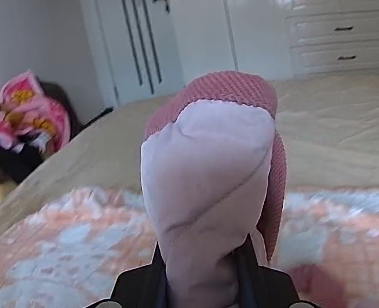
(1) What distance separates point column 23, row 68 from the camera (m)? Digits only.
Solution: 2.33
(2) Estimate the camera's range to point column 92, row 0. I need it in m. Digits only.
Solution: 3.04
(3) I'm wondering how far point column 327, row 93 is from point column 145, row 87. I need it in m. Digits only.
Solution: 2.27
(4) dist point column 7, row 26 to point column 119, row 175 (m)? Digits only.
Solution: 1.93
